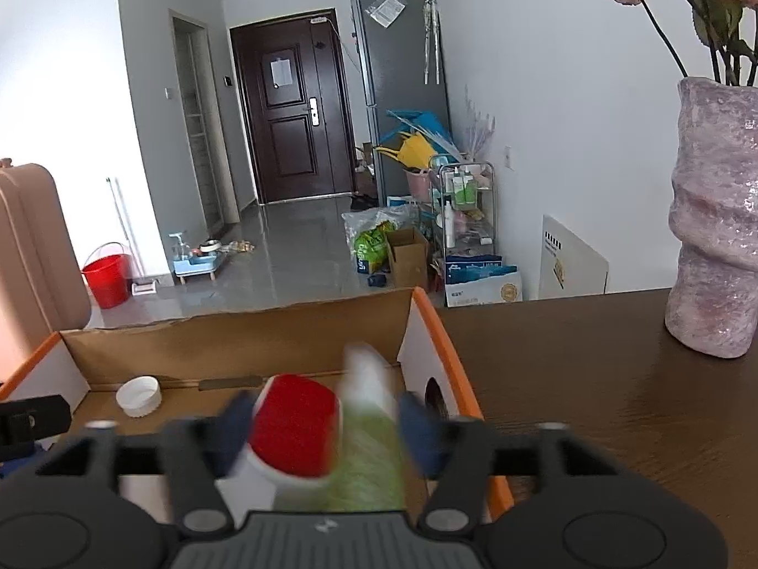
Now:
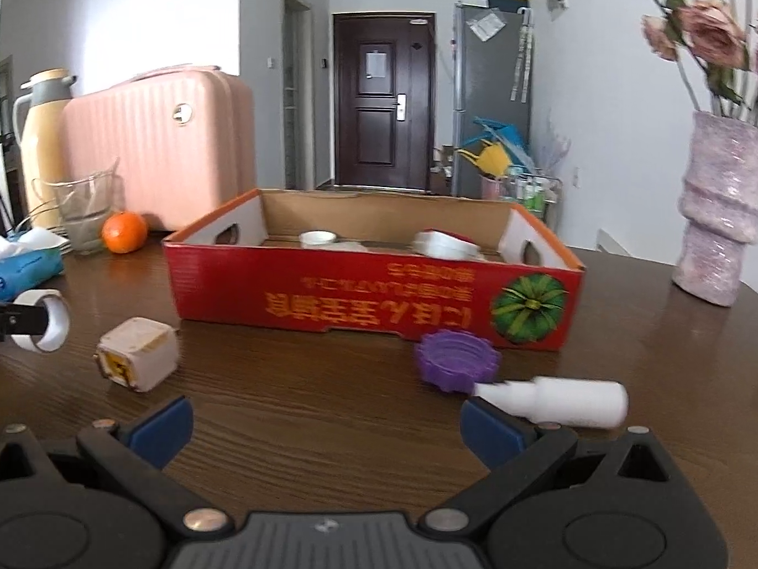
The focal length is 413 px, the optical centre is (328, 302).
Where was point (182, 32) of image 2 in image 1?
[71, 80]
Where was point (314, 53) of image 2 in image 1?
[216, 73]
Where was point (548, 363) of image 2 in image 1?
out of view
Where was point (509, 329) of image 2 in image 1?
out of view
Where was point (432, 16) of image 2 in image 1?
[332, 12]
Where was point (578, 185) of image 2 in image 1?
[511, 166]
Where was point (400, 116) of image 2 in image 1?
[314, 121]
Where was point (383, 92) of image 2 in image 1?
[293, 99]
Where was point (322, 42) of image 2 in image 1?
[222, 60]
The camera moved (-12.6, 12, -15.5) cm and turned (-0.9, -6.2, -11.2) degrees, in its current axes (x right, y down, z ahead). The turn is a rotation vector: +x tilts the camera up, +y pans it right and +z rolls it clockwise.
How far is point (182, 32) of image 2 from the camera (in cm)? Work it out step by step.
In image 1: (71, 80)
Lens distortion: too large to triangulate
Depth: about 236.8 cm
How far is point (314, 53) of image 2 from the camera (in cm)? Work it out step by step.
In image 1: (216, 73)
Lens distortion: too large to triangulate
Depth: about 368.8 cm
